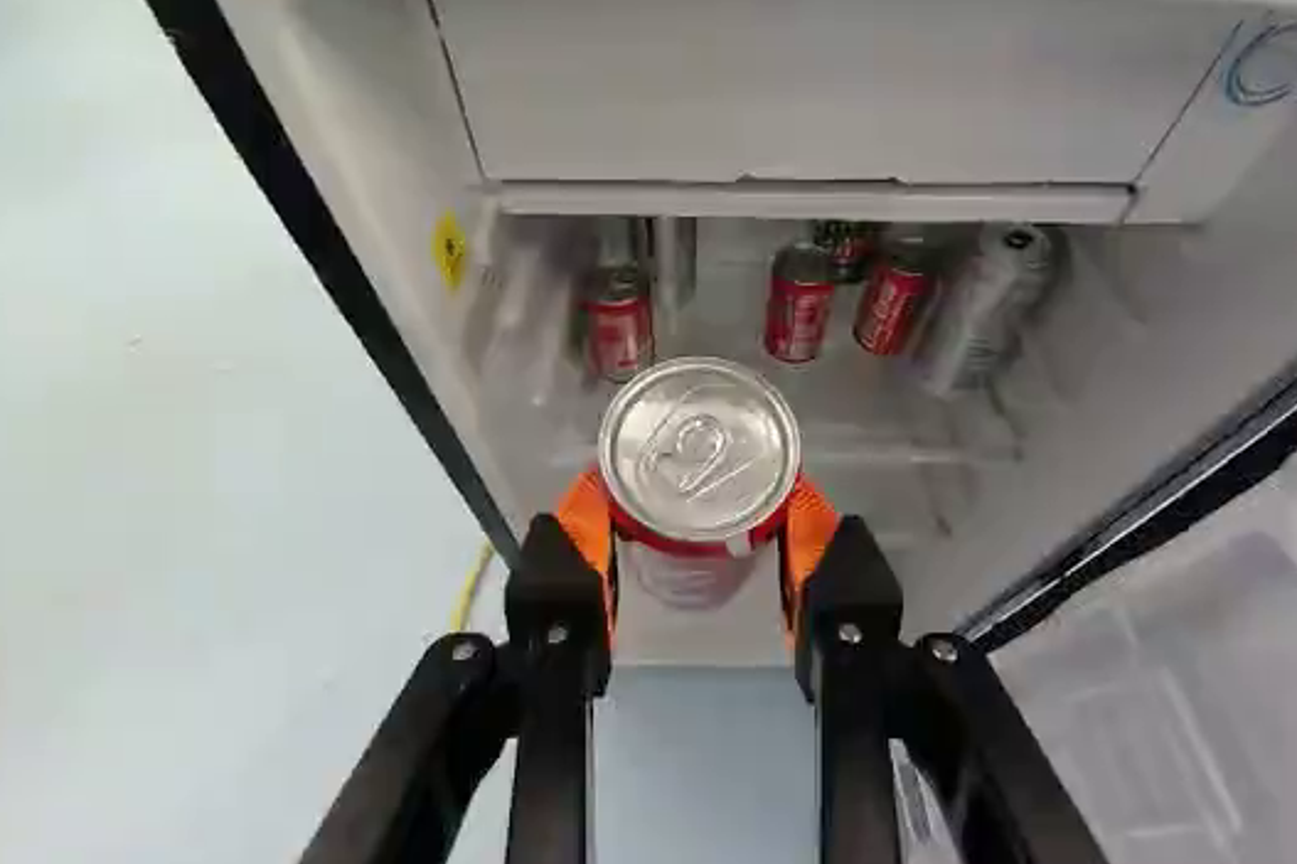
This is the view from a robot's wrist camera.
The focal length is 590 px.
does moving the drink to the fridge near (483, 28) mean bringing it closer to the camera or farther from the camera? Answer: closer
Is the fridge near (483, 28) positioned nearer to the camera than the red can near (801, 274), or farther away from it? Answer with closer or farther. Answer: closer
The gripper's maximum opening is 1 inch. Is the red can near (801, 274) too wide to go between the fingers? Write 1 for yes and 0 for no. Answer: 1
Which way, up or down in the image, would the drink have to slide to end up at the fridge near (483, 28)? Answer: up
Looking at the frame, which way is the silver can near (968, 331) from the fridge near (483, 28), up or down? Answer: down
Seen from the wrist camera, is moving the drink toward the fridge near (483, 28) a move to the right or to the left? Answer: left
